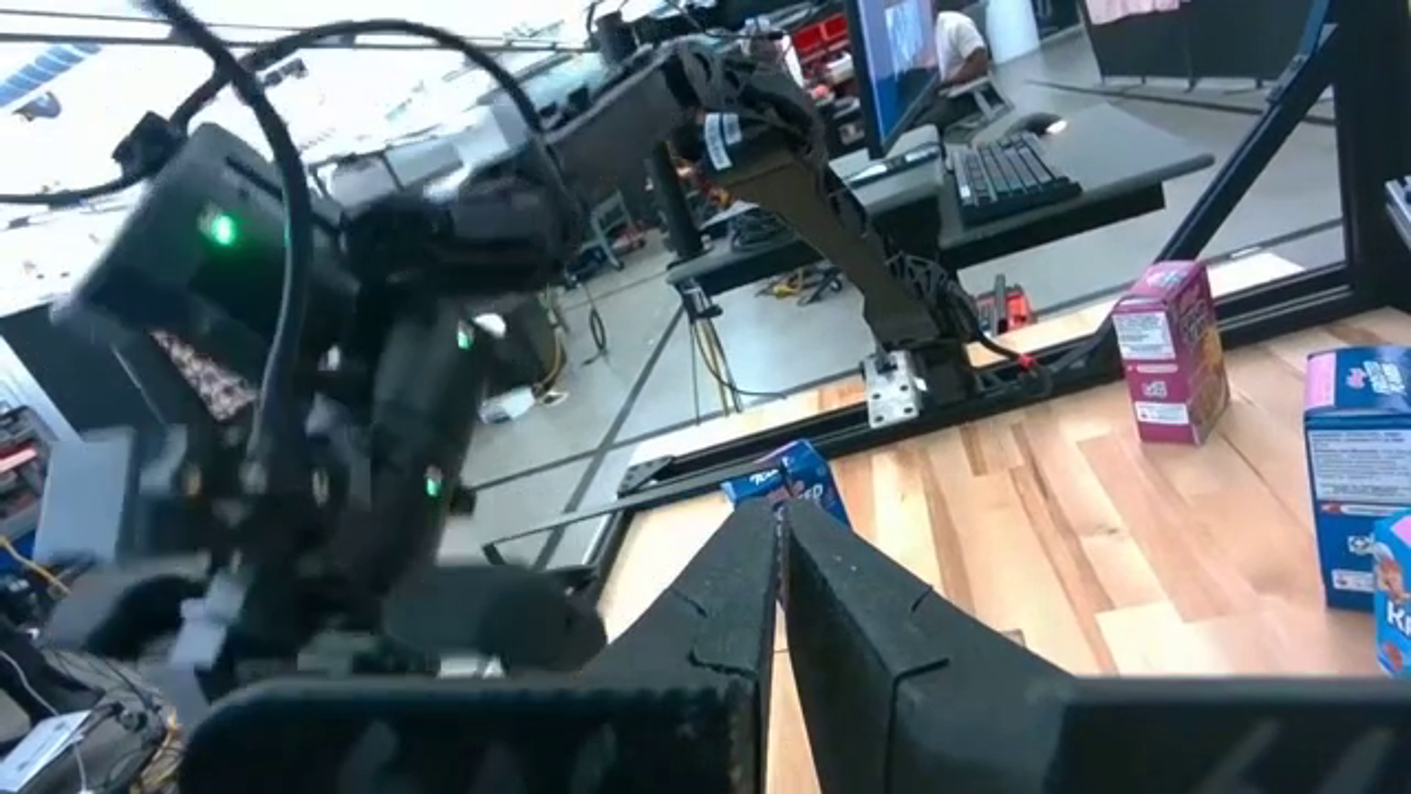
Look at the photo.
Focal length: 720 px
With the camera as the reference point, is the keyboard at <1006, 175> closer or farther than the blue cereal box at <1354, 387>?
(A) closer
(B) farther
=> B
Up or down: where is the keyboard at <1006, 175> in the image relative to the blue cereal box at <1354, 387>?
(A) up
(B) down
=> A
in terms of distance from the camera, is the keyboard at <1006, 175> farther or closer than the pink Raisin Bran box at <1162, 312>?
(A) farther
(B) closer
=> A
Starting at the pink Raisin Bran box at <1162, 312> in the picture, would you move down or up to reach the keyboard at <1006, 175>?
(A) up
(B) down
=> A
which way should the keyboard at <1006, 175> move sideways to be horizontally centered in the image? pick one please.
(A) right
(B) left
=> B
